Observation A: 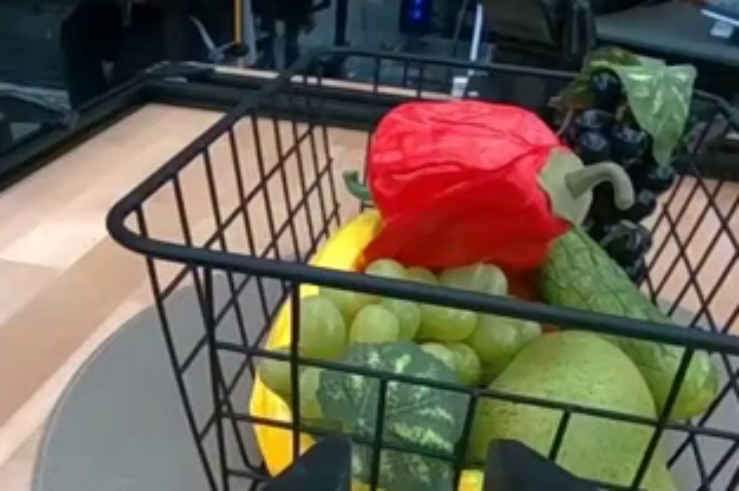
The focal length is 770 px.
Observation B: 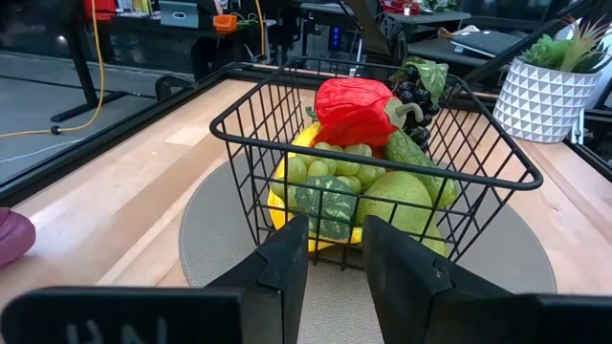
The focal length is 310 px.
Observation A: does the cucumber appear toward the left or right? right
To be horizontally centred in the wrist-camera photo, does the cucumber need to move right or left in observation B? left
